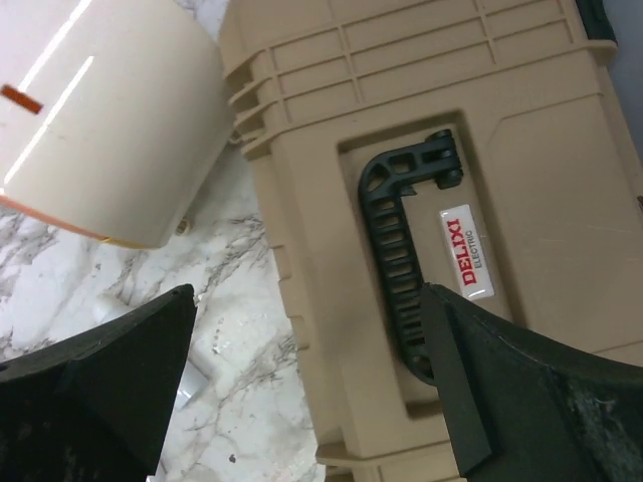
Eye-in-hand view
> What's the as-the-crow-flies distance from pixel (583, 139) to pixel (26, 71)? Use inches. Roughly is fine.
13
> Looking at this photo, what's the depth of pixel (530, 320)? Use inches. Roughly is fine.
9
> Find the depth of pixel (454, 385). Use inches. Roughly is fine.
5
